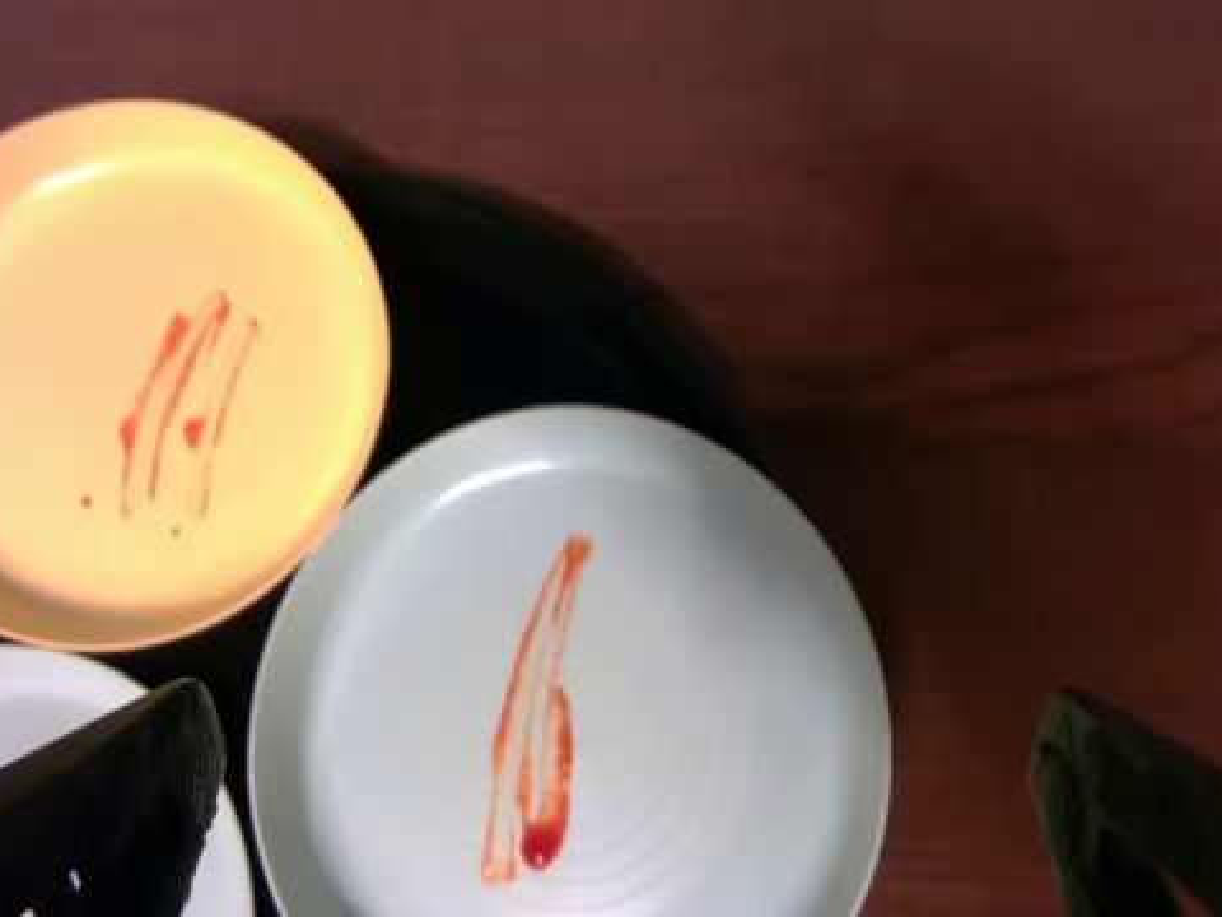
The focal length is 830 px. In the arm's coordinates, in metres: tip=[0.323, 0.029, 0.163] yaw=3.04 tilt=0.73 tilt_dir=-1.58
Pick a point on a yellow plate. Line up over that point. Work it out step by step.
Yellow plate: at (118, 357)
Going straight down, the gripper lands at: (663, 726)
Error right in the picture ~ -0.191 m
Error up in the picture ~ 0.122 m
Picture right, in the arm's axes = (cos(yaw), sin(yaw)) = (cos(3.04), sin(3.04)) = (-0.995, 0.101)
Picture up, in the arm's axes = (-sin(yaw), cos(yaw)) = (-0.101, -0.995)
Move = error right * picture right + error up * picture up = -0.191 * (-0.995, 0.101) + 0.122 * (-0.101, -0.995) = (0.178, -0.141) m
Goal = tip + move = (0.323, 0.029) + (0.178, -0.141) = (0.501, -0.112) m
Length of the move = sqrt(0.178**2 + (-0.141)**2) = 0.227 m
Lined up before the move (within 0.02 m)? 0.227 >= 0.02, so no
